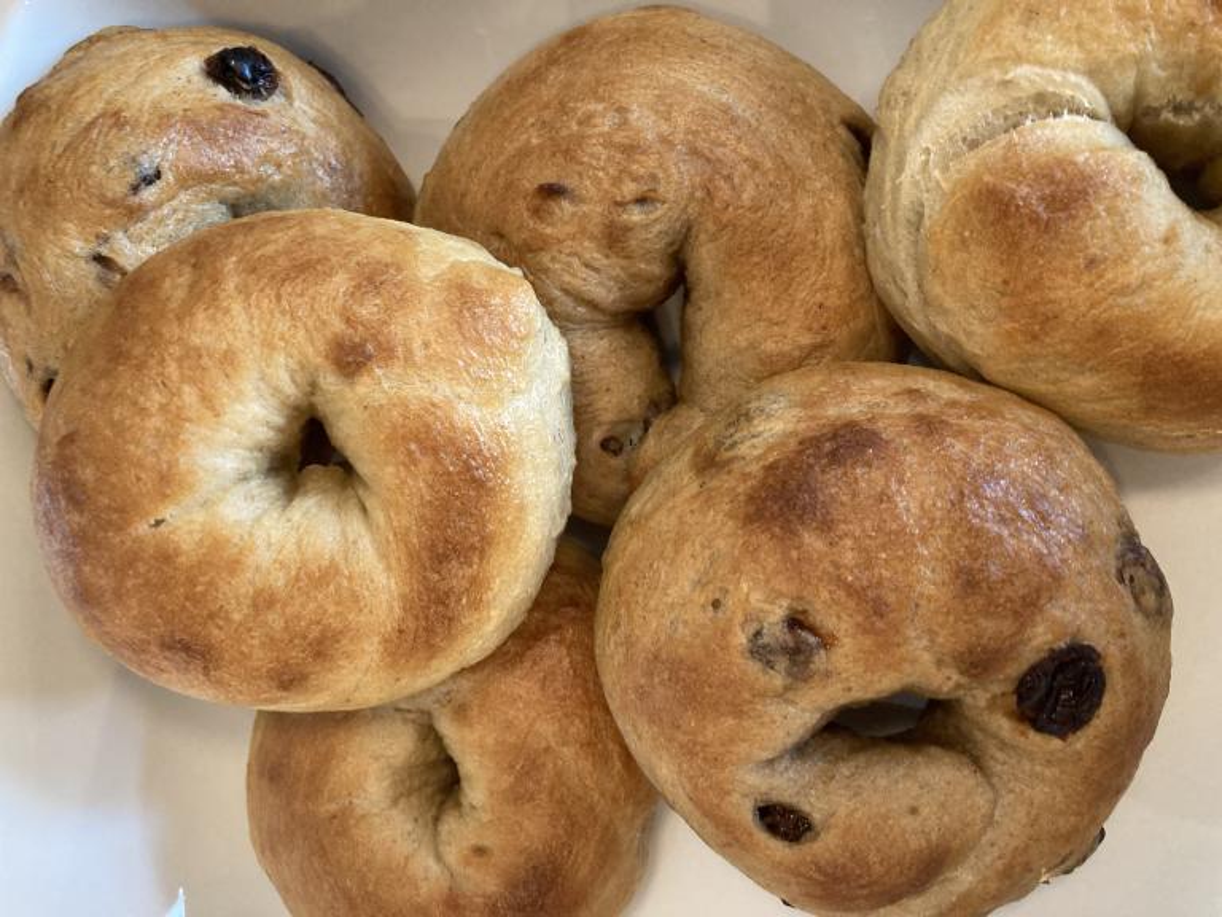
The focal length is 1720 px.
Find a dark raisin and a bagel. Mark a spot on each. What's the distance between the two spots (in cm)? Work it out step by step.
Dark raisin: at (1063, 690), depth ≈ 29.0 cm
Bagel: at (869, 618), depth ≈ 28.6 cm
Difference in the image plane ≈ 3.5 cm
Depth difference = 29.0 - 28.6 = 0.4 cm
Distance = sqrt(difference in the image plane^2 + depth difference^2) = sqrt(3.5^2 + 0.4^2) = 3.5 cm
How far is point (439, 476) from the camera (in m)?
0.301
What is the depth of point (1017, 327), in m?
0.296
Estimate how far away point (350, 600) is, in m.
0.304
